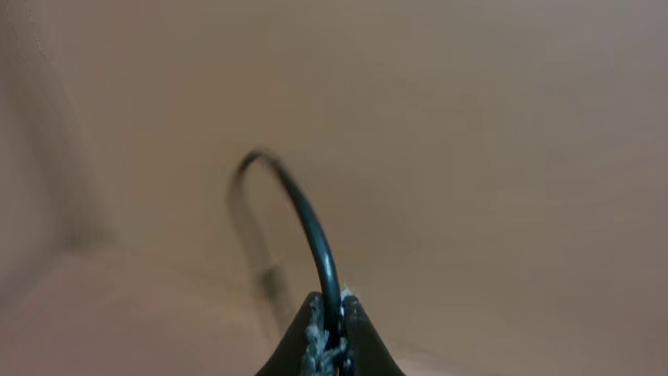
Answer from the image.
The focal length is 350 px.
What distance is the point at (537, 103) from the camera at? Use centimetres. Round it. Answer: I'd estimate 26 centimetres.
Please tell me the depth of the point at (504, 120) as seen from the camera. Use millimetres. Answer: The point at (504, 120) sits about 278 millimetres away.
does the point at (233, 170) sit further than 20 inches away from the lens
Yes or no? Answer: no
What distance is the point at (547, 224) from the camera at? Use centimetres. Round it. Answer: Depth: 33 centimetres.
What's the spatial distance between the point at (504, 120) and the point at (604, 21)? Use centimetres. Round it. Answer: About 9 centimetres.
